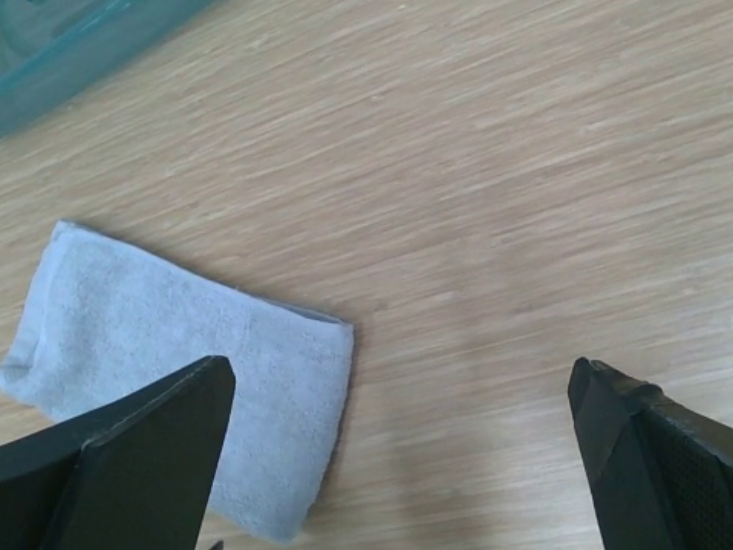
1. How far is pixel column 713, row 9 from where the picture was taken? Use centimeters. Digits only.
30.2
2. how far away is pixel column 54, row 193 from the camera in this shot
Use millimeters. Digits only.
464
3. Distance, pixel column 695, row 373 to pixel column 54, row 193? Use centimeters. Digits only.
44.8
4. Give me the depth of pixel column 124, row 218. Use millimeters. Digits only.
436
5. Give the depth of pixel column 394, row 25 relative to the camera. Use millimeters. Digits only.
371
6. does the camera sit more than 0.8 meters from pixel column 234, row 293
no
